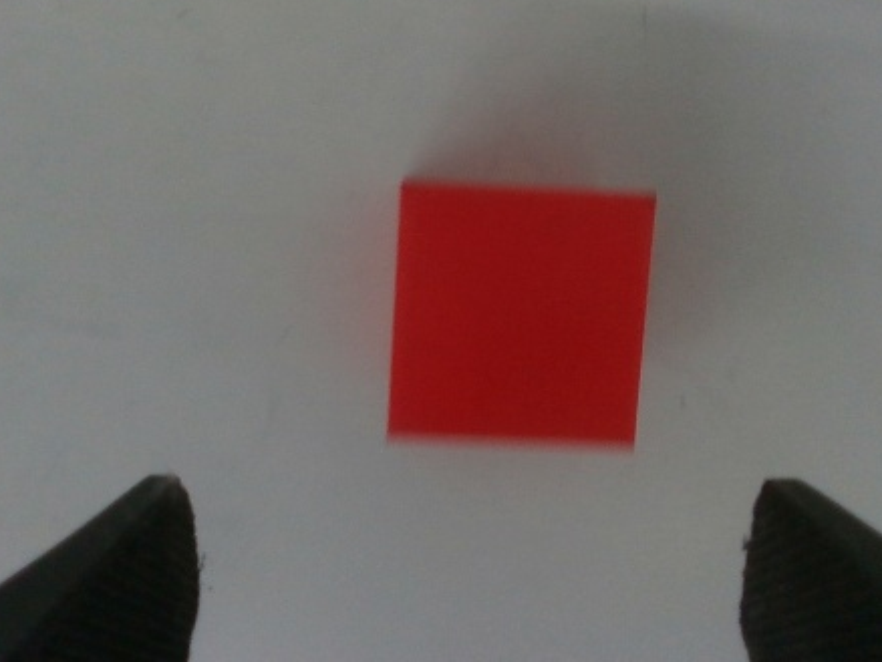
Is the red cube @ (520,296) less than 8.5cm from where the fingers end? (yes/no) yes
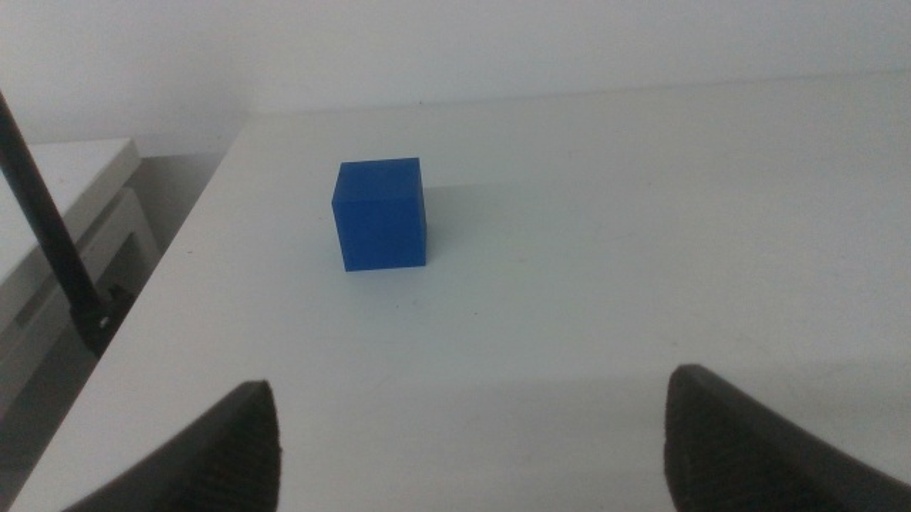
Is the blue cube @ (377,198) less than 60cm from where the fingers end? (yes/no) yes
